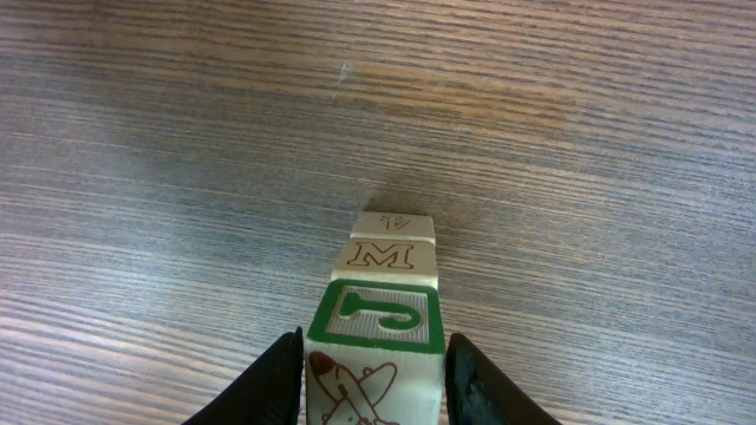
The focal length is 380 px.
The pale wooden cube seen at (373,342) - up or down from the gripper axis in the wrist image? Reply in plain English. To point right at the pale wooden cube seen at (373,342), the image-frame shift for the gripper is up.
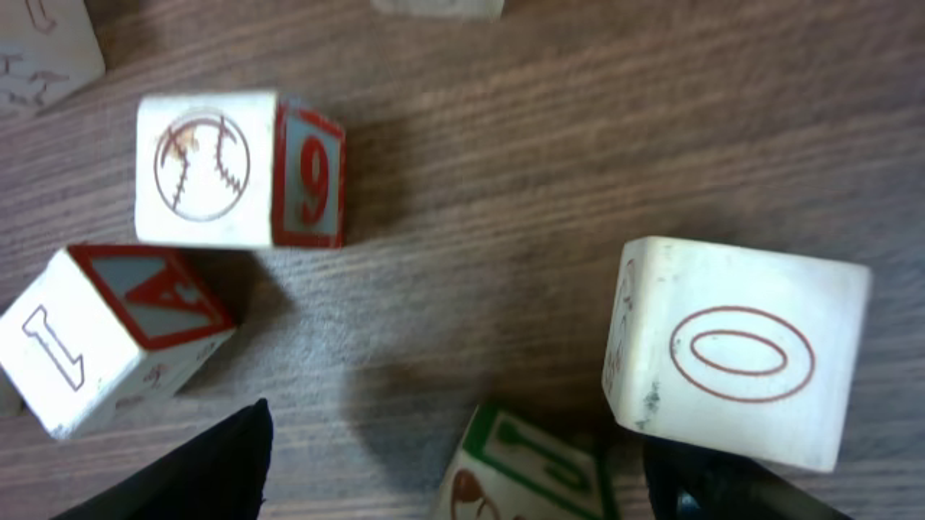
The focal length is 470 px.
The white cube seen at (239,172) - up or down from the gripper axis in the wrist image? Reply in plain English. To point right at the white cube seen at (239,172), the image-frame shift for the gripper is up.
